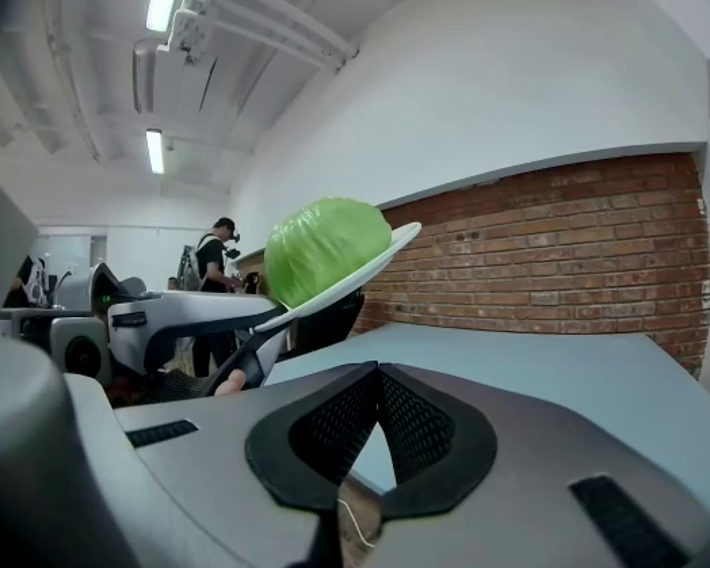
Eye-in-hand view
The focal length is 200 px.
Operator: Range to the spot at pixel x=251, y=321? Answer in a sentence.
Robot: From where the picture was taken, the spot at pixel x=251, y=321 is about 4.1 in away.
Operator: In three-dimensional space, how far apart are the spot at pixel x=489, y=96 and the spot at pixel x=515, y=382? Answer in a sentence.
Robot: The segment joining the spot at pixel x=489, y=96 and the spot at pixel x=515, y=382 has a length of 40.2 in.
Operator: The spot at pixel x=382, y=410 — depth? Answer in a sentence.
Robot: The spot at pixel x=382, y=410 lies at roughly 4.0 in from the camera.
